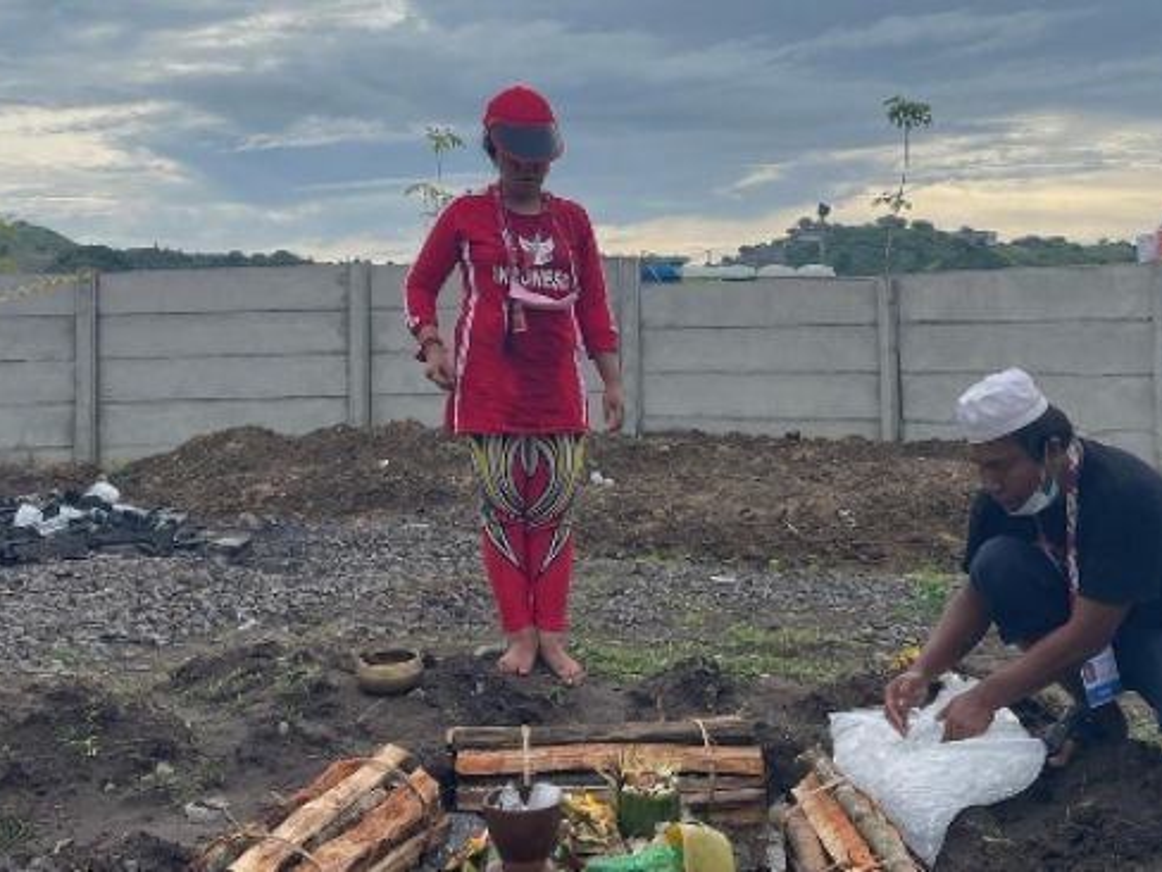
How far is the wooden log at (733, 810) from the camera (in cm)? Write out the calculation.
Edges: (688, 808), (768, 809)
Actual span ≈ 23.2 cm
Span in pixels = √((768 − 688)² + (809 − 808)²) = 80 px
Focal length ≈ 1530 px
Depth = focal length × actual span ÷ span in pixels = 1530 × 23.2 ÷ 80 = 443.7 cm
